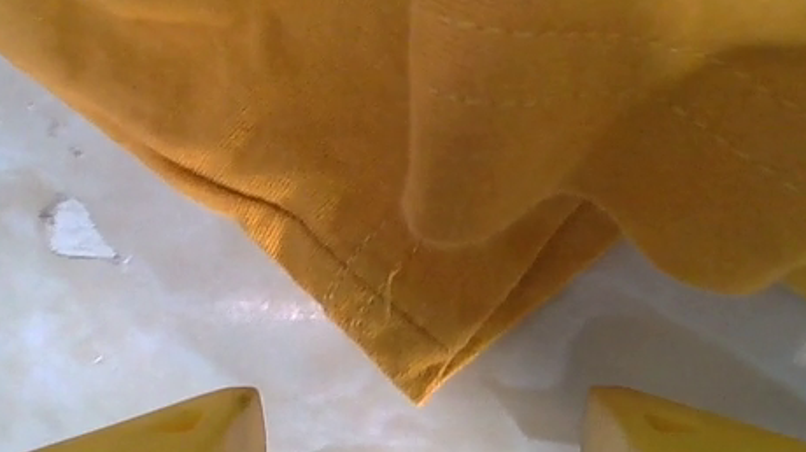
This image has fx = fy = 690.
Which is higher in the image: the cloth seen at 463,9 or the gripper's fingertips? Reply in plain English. In the image, the cloth seen at 463,9 appears higher than the gripper's fingertips.
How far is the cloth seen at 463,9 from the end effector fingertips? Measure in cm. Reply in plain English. Measured from the fingertips, the cloth seen at 463,9 is 5.7 centimetres away.
